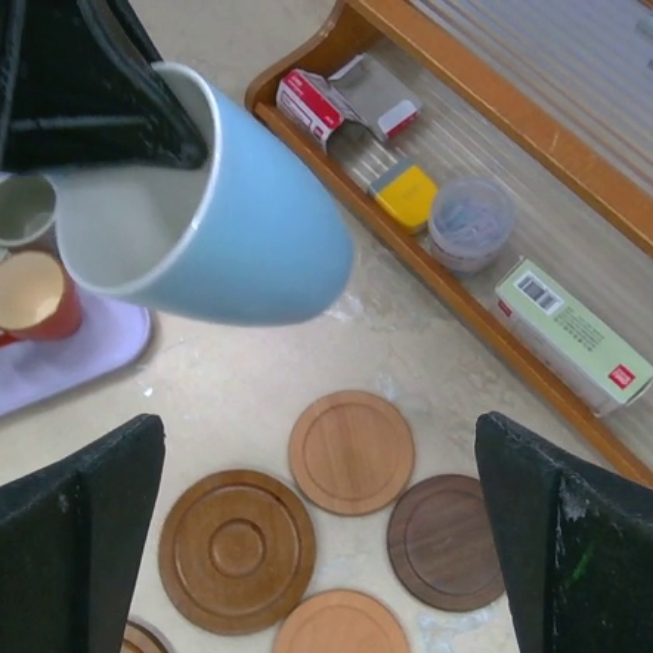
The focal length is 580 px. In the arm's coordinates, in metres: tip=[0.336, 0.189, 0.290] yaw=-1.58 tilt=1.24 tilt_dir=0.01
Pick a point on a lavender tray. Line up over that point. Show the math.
Lavender tray: pixel (19, 375)
Going straight down, the gripper lands at: (348, 518)
Offset right in the image ≈ -0.256 m
Offset up in the image ≈ 0.111 m
Image right, in the arm's axes = (cos(yaw), sin(yaw)) = (cos(-1.58), sin(-1.58)) = (-0.009, -1.000)
Image up, in the arm's axes = (-sin(yaw), cos(yaw)) = (1.000, -0.009)
Move = offset right × image right + offset up × image up = -0.256 × (-0.009, -1.000) + 0.111 × (1.000, -0.009) = (0.113, 0.255) m
Target = tip + move = (0.336, 0.189) + (0.113, 0.255) = (0.449, 0.444) m
Distance to move = √(0.113² + 0.255²) = 0.279 m
Lined up to begin with (within 0.02 m)? 0.279 ≥ 0.02, so no
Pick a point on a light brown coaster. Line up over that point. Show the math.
Light brown coaster: pixel (350, 439)
Going straight down, the gripper lands at: (348, 518)
Offset right in the image ≈ 0.003 m
Offset up in the image ≈ 0.055 m
Image right, in the arm's axes = (cos(yaw), sin(yaw)) = (cos(-1.58), sin(-1.58)) = (-0.009, -1.000)
Image up, in the arm's axes = (-sin(yaw), cos(yaw)) = (1.000, -0.009)
Move = offset right × image right + offset up × image up = 0.003 × (-0.009, -1.000) + 0.055 × (1.000, -0.009) = (0.055, -0.003) m
Target = tip + move = (0.336, 0.189) + (0.055, -0.003) = (0.391, 0.186) m
Distance to move = √(0.055² + (-0.003)²) = 0.055 m
Lined up to begin with (within 0.02 m)? 0.055 ≥ 0.02, so no
